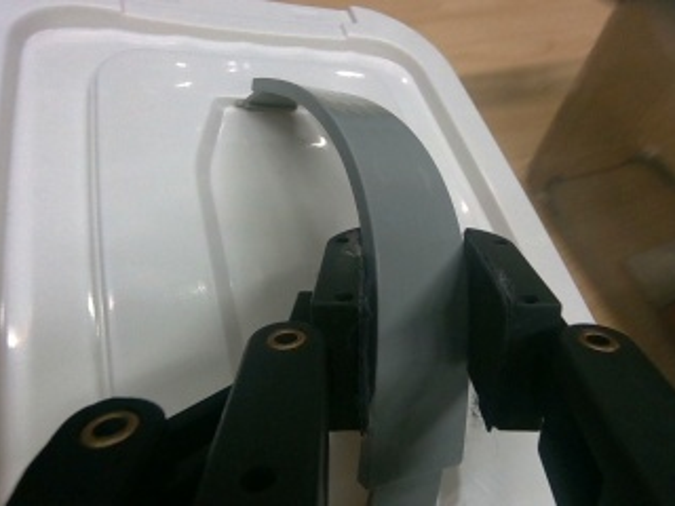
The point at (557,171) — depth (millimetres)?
Roughly 276 mm.
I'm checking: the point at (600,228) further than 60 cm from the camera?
No.
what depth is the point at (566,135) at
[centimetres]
Roughly 29.4 cm.
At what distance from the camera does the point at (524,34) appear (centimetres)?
Roughly 34.9 cm.
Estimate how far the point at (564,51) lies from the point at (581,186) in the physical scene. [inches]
Roughly 5.5 in.
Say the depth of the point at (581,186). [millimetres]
Roughly 272 mm.
